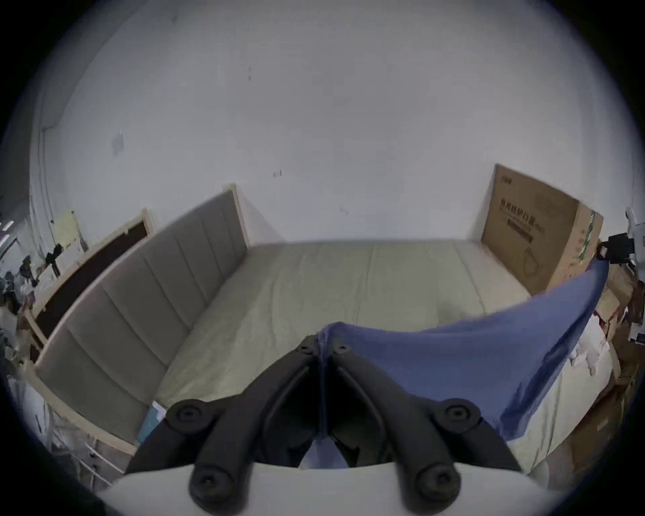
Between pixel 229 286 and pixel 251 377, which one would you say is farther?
pixel 229 286

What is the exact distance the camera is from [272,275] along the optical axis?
833mm

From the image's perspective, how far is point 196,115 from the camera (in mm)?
708

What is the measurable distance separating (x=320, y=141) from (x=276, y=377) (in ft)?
3.140

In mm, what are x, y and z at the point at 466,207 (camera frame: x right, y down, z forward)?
(850, -304, 896)

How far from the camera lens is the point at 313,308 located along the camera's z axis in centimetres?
64.7

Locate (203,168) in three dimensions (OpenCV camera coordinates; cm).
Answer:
(-68.6, -52.3, 88.4)

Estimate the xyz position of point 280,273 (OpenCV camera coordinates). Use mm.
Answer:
(-193, 65, 843)

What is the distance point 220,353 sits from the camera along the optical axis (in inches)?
19.63

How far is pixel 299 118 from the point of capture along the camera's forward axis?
747 millimetres

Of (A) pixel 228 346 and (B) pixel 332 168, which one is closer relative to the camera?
(A) pixel 228 346

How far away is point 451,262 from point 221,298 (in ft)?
3.511

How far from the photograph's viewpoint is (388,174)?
86.6cm

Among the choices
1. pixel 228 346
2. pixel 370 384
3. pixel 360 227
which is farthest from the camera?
pixel 360 227

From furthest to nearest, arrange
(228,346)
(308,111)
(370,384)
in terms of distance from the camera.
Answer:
(308,111) → (228,346) → (370,384)

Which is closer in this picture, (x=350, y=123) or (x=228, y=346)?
(x=228, y=346)

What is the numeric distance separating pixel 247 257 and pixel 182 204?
61.8 cm

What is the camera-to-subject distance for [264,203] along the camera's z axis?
997mm

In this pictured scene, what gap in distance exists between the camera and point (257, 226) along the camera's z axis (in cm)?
107.2

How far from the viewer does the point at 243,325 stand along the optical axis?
1.955ft

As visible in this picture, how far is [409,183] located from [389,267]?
0.456m

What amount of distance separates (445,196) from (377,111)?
58.1 cm

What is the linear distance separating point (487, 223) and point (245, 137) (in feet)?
4.912
